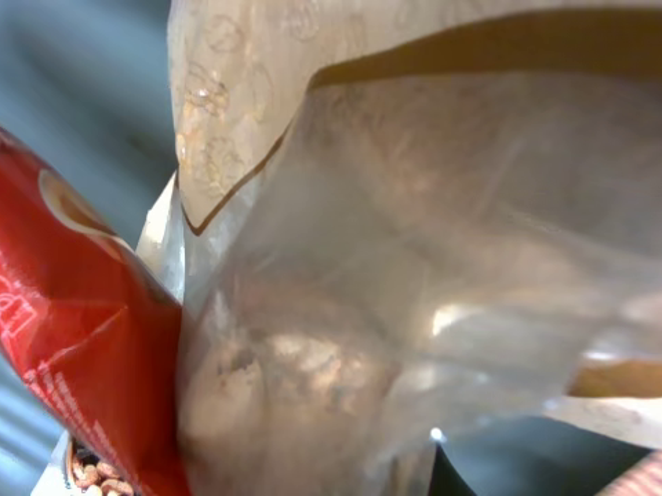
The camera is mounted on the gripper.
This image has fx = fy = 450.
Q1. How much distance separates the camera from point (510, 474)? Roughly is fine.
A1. 15 cm.

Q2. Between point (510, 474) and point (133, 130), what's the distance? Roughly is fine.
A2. They're about 16 cm apart.

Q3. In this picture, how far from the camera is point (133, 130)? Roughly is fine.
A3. It's roughly 13 cm from the lens.

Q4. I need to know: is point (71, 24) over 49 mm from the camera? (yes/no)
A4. yes

